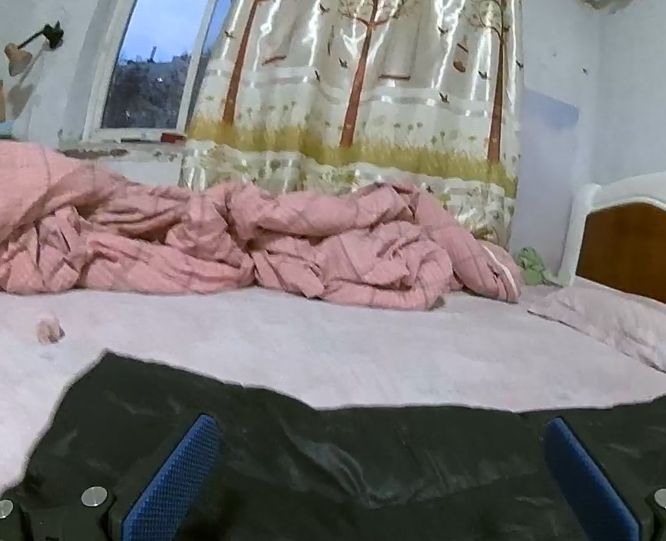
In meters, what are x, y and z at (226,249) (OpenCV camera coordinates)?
(-0.221, -0.046, 0.786)

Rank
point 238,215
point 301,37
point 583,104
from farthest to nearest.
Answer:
1. point 583,104
2. point 301,37
3. point 238,215

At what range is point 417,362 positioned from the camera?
0.521 m

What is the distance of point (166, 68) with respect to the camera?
4.571 ft

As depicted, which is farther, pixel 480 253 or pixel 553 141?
pixel 553 141

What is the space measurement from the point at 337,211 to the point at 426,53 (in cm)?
76.5

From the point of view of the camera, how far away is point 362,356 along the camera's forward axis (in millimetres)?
519

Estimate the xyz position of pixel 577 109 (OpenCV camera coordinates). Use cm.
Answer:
(104.4, -74.1, 135.1)

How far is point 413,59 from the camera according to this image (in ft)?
3.945

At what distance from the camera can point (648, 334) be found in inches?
23.27

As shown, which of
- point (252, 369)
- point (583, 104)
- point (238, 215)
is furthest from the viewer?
point (583, 104)

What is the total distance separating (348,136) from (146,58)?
1010 mm

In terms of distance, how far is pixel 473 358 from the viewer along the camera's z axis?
0.548m

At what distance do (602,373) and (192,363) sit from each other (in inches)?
24.72

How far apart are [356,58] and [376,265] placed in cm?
93.8

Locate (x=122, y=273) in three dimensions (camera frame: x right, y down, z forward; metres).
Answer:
(-0.387, -0.002, 0.634)

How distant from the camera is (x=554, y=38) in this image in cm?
129.2

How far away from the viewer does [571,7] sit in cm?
125.9

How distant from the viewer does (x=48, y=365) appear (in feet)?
1.112

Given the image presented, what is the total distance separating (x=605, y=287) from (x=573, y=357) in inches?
32.00

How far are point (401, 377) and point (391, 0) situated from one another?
1430mm

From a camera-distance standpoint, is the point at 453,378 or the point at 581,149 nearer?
the point at 453,378
